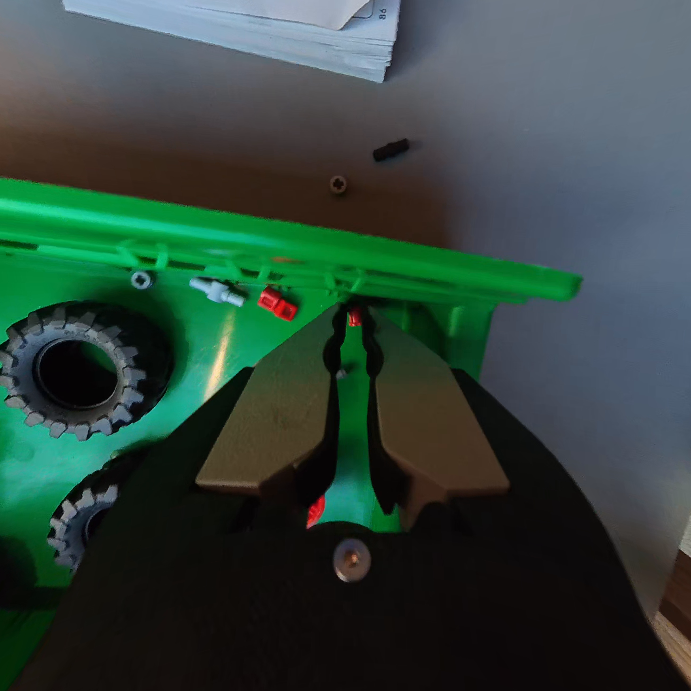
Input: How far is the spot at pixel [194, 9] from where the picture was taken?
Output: approximately 0.123 m
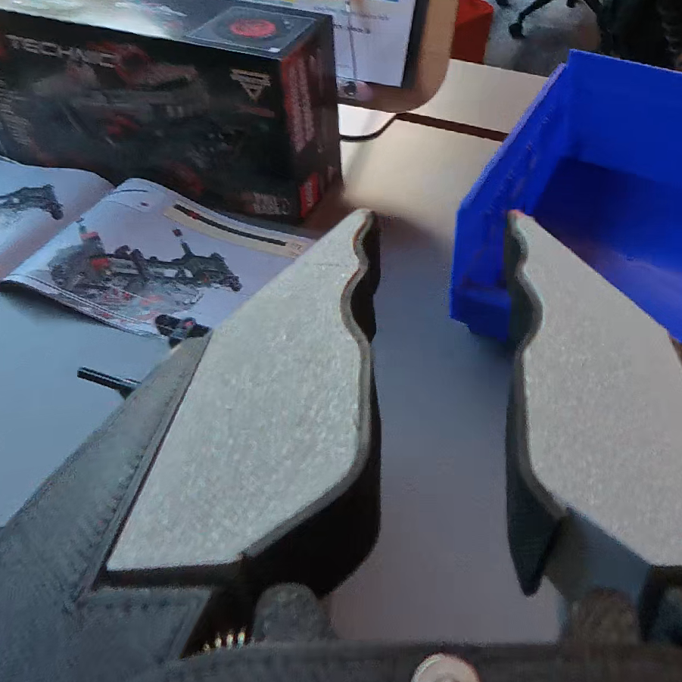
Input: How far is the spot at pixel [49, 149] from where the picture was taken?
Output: approximately 0.550 m
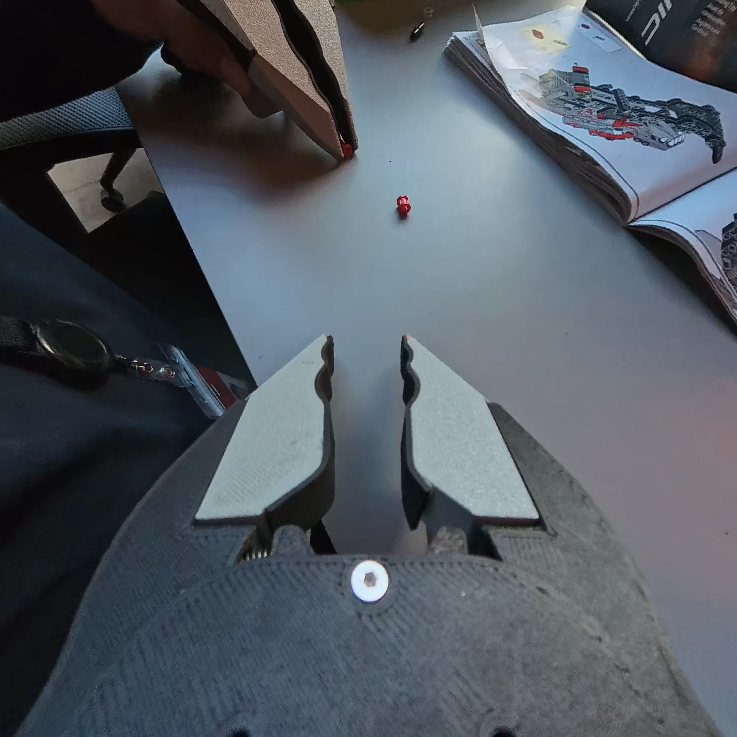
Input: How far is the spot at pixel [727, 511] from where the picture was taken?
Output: approximately 0.137 m
